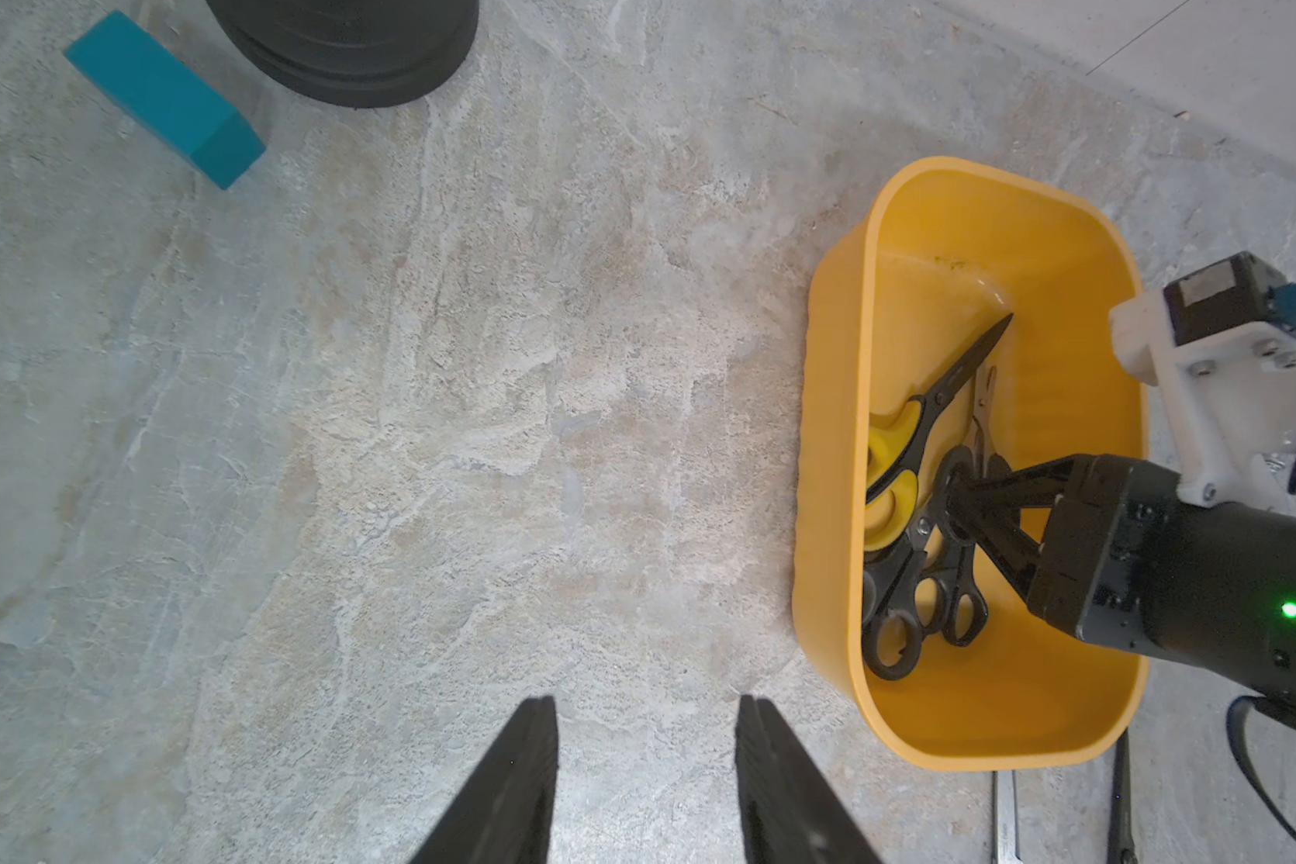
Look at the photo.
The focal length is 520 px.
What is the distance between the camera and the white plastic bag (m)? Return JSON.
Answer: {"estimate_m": null}
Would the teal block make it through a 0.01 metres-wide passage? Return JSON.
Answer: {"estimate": false}
